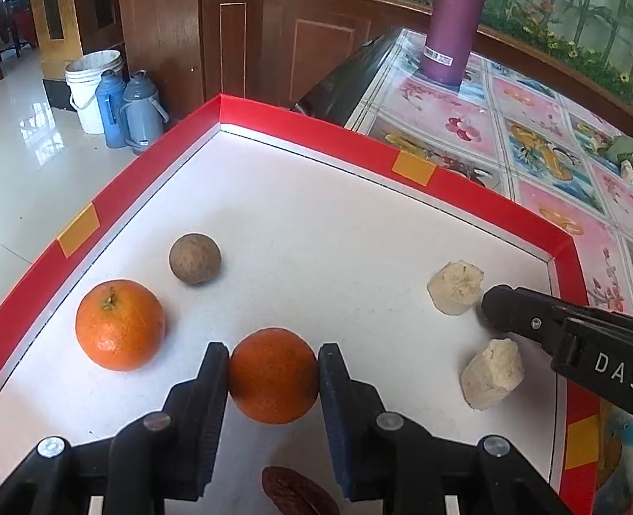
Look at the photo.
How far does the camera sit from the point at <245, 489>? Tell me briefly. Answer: Roughly 10.7 cm.
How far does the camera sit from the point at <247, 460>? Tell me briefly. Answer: Roughly 11.3 cm.
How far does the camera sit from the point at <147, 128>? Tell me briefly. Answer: Roughly 130.6 cm.
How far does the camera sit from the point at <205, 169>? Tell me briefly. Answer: Roughly 20.3 cm.
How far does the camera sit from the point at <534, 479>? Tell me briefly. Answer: Roughly 5.4 cm.
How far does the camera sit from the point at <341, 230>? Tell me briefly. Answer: Roughly 19.3 cm.
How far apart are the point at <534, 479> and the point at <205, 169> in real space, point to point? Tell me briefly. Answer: Around 21.0 cm.
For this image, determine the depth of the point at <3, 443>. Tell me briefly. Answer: 8.7 cm.
